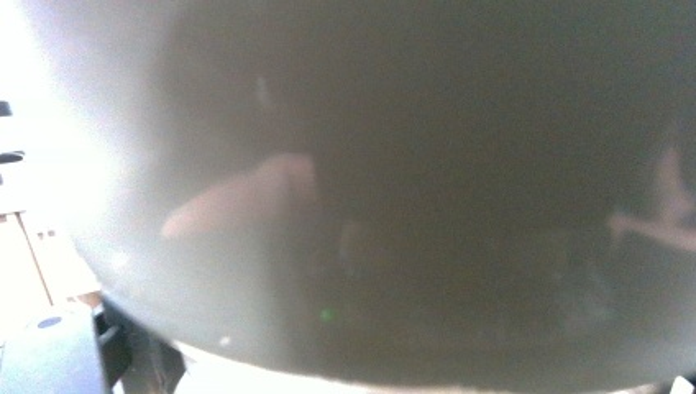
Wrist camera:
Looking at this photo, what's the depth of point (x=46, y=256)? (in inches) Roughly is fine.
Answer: It's 49 in away.
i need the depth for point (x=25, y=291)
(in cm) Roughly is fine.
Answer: The depth is 126 cm.
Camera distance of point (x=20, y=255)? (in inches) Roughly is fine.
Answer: Around 48 in.
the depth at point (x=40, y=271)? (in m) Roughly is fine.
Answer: It's 1.25 m away.
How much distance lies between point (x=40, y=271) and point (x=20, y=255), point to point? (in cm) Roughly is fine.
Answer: I get 8 cm.
